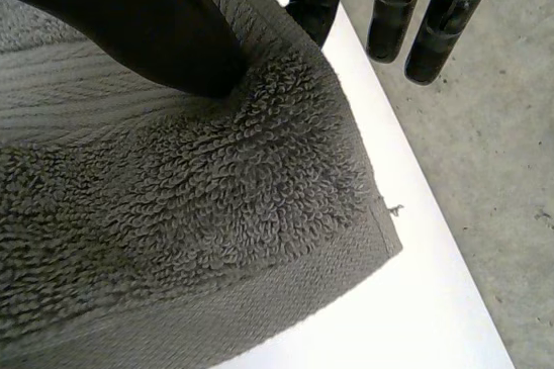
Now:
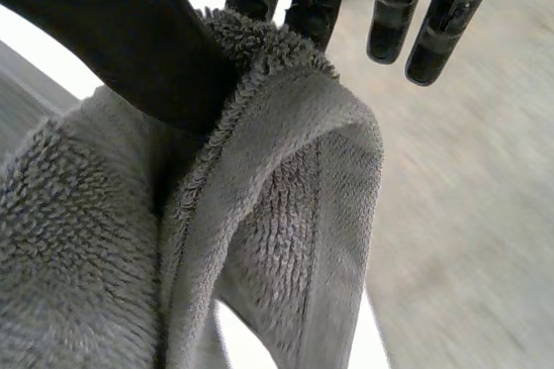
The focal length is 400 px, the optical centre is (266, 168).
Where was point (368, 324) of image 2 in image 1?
[343, 22]
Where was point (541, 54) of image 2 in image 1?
out of view
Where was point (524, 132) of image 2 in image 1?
out of view
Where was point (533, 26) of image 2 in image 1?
out of view
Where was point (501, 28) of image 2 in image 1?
out of view
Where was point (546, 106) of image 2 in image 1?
out of view
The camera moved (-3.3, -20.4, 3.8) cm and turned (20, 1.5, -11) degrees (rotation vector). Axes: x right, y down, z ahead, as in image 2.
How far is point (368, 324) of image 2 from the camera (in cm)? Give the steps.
In image 1: (343, 22)
Lens distortion: small
Corrected for the turn = (343, 22) rotated by (-20, -1.5, 11) degrees = (340, 182)
Parallax in y = 182 − 324 = -142 px
Pixels from centre = 182 − 168 = 14 px
Depth = (focal length × move down − pixels from centre × move ahead) ÷ parallax = (400 × (-20.4) − 14 × 3.8) ÷ (-142) = (-8160 − 53.2) ÷ (-142) = -8213.2 ÷ (-142) = 57.8 cm
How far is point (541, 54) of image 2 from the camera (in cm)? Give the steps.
In image 1: out of view, so can't triangulate
Depth ≈ 58.3 cm
